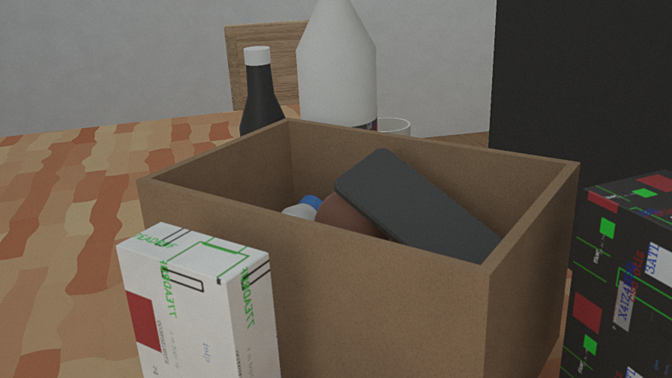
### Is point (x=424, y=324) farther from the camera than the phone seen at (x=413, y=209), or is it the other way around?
phone seen at (x=413, y=209)

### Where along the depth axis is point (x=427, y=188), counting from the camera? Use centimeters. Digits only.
50.1

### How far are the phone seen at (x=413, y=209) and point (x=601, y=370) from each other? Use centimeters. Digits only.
17.7

